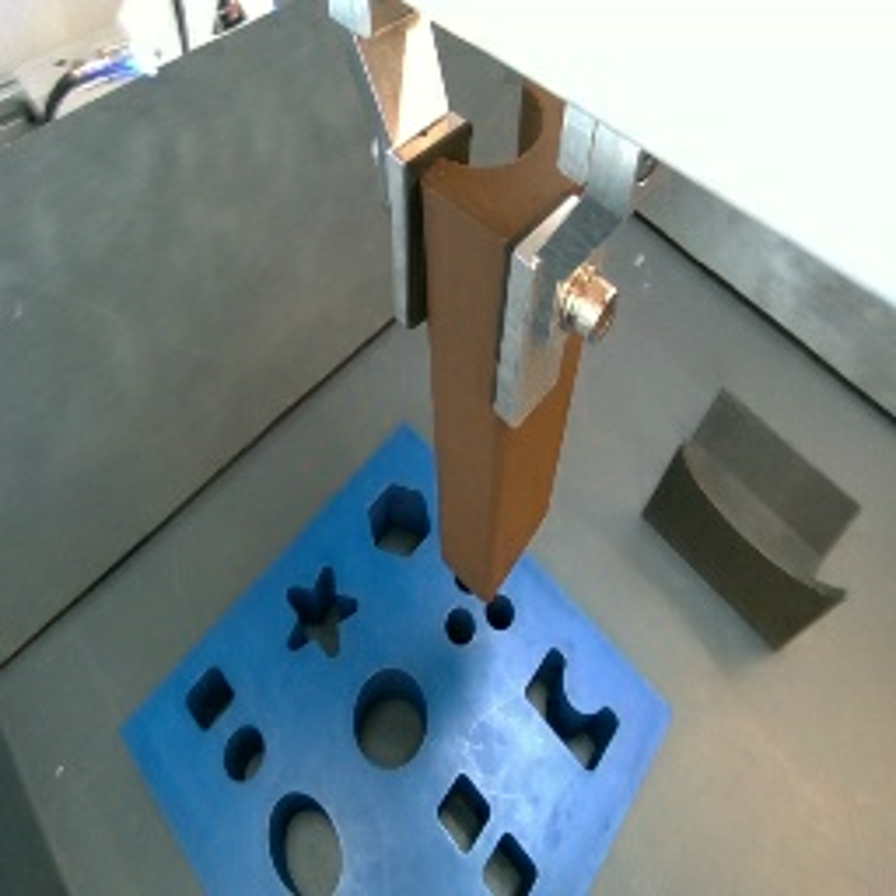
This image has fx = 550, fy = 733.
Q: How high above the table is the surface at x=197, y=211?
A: Its height is 13.5cm.
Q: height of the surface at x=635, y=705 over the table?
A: It's 5.0cm up.
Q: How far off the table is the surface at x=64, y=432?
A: Its height is 8.4cm.
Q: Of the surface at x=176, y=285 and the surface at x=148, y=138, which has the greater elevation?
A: The surface at x=148, y=138 is higher.
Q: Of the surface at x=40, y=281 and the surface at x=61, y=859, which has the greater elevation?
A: The surface at x=40, y=281 is higher.
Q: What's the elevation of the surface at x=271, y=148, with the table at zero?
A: It's 14.2cm up.
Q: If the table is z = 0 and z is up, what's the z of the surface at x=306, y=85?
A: It's 16.1cm up.
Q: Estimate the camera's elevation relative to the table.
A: The camera is at 38.2cm.
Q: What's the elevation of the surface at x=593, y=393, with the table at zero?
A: Its height is 0.0cm.
